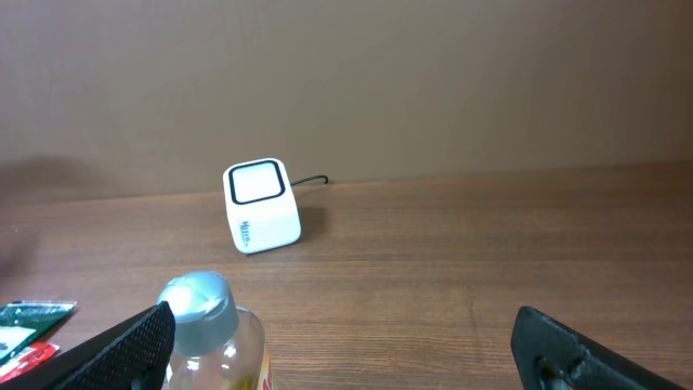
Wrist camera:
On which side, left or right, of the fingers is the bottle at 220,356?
Left.
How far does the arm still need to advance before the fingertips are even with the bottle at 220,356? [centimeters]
About 3.9 cm.
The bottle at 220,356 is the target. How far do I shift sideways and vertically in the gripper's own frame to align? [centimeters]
Left by 5.5 cm, down by 5.9 cm.
